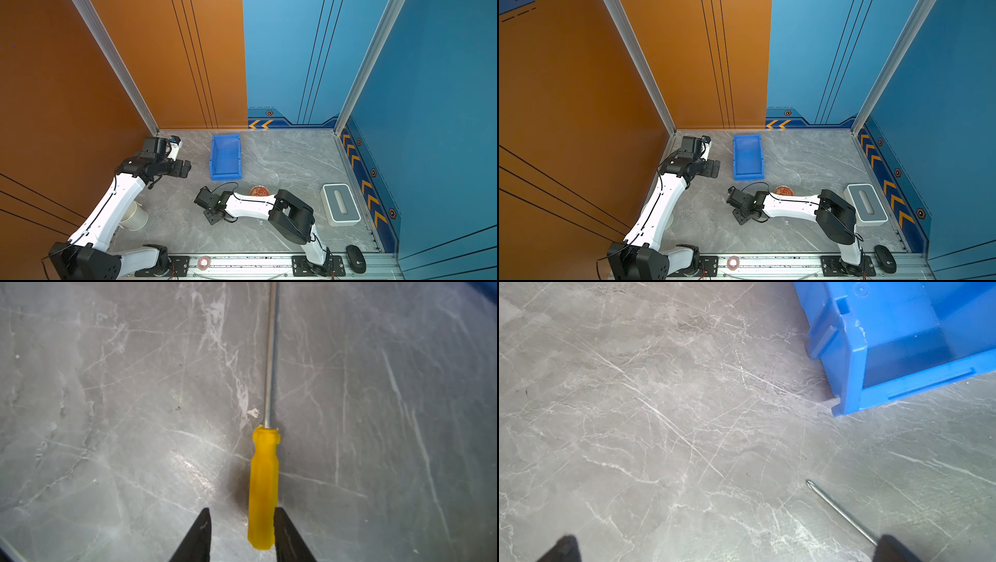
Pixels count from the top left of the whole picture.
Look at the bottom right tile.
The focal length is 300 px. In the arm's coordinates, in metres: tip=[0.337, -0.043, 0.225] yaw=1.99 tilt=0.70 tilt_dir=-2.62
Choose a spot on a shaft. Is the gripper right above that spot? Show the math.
Shaft: pixel (841, 513)
Going straight down, the gripper lands at: (744, 487)
Offset right in the image ~ 0.093 m
Offset up in the image ~ -0.022 m
Image right, in the arm's axes = (cos(yaw), sin(yaw)) = (cos(1.99), sin(1.99)) = (-0.407, 0.913)
Image up, in the arm's axes = (-sin(yaw), cos(yaw)) = (-0.913, -0.407)
Move = offset right * image right + offset up * image up = 0.093 * (-0.407, 0.913) + (-0.022) * (-0.913, -0.407) = (-0.018, 0.094) m
Target = tip + move = (0.337, -0.043) + (-0.018, 0.094) = (0.319, 0.051) m
Distance to move = sqrt((-0.018)**2 + 0.094**2) = 0.096 m
Lined up (within 0.02 m)? 0.096 >= 0.02, so no
